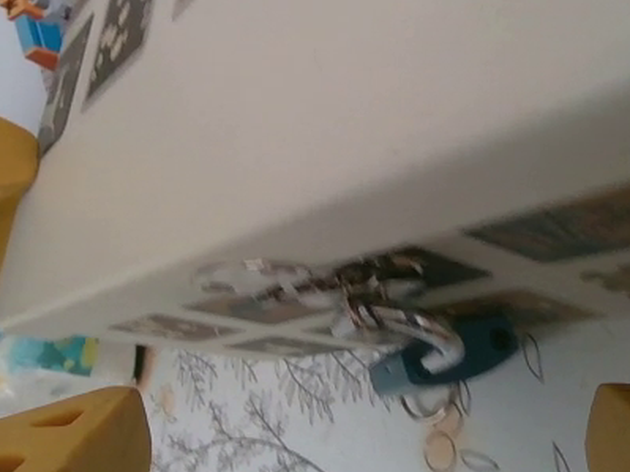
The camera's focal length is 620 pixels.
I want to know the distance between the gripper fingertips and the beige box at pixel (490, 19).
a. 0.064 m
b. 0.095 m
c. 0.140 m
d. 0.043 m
a

